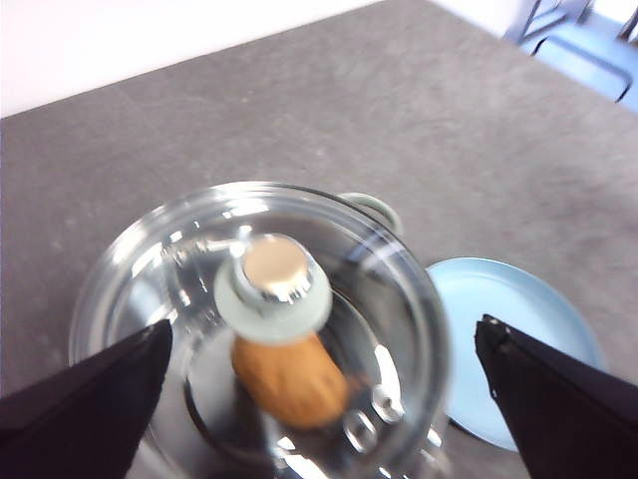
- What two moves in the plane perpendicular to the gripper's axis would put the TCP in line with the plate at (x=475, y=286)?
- It's 16.7 centimeters to the right and 15.6 centimeters down in the gripper's frame.
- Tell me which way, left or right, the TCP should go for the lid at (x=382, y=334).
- Right, as far as I can tell.
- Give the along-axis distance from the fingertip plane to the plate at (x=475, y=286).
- Approx. 34.3 centimeters.
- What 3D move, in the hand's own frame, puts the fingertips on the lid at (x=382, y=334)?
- In the tool frame, the offset from the fingertips to the lid at (x=382, y=334) is 4.6 centimeters to the right, 13.4 centimeters down and 21.0 centimeters forward.
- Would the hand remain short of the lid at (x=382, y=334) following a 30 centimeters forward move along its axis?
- Nope
